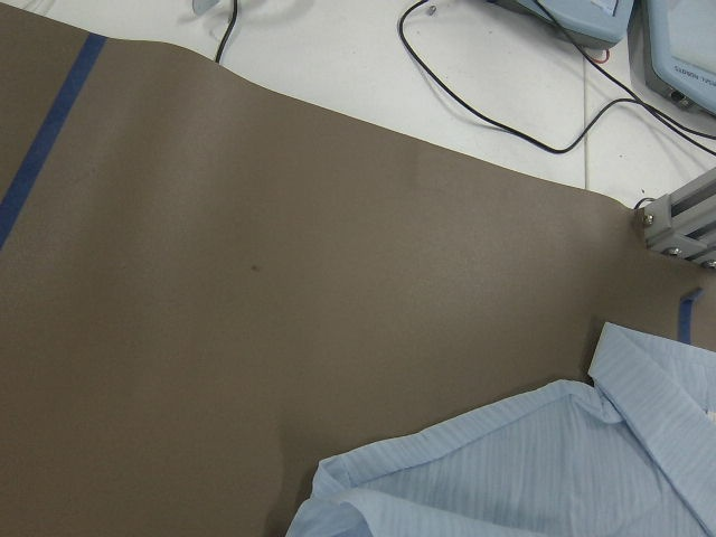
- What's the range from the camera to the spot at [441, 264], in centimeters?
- 30.8 cm
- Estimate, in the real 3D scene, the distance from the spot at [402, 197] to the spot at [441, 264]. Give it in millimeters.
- 48 mm
